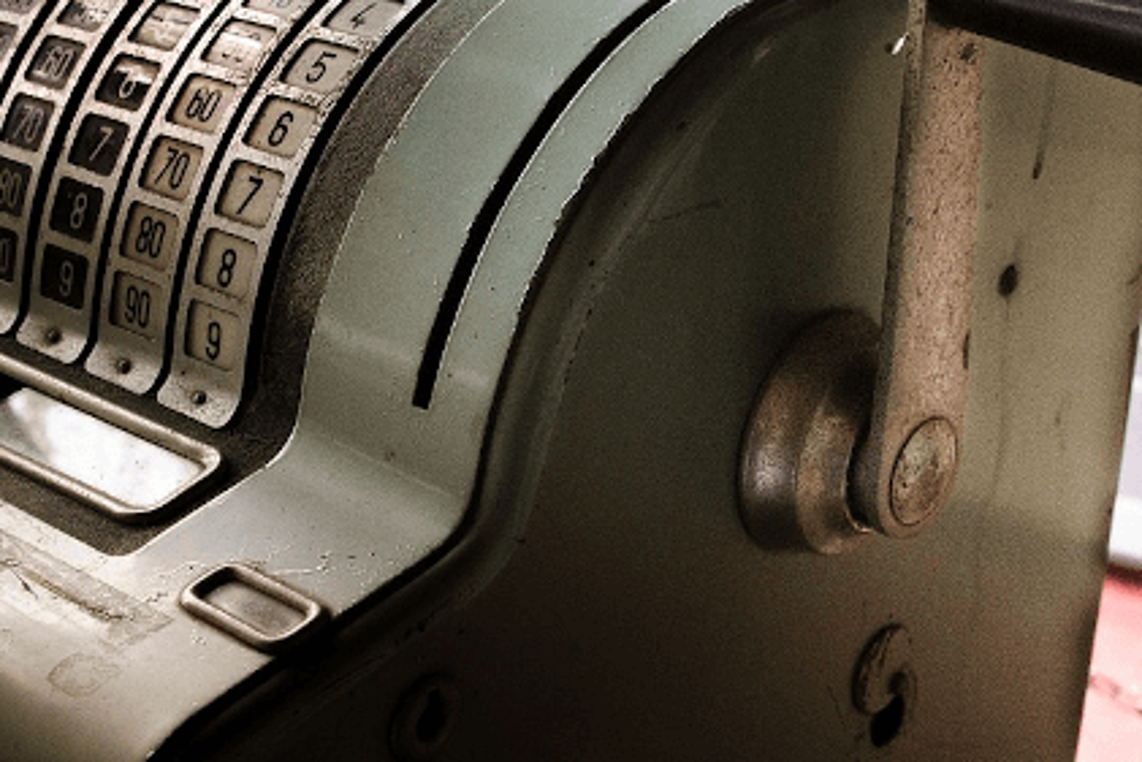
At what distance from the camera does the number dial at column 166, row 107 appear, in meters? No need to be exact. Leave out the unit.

0.72

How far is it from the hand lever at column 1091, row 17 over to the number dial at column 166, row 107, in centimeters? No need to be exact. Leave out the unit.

22

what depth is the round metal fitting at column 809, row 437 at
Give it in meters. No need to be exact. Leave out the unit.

0.69

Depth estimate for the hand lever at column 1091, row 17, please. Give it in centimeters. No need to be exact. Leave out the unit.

62

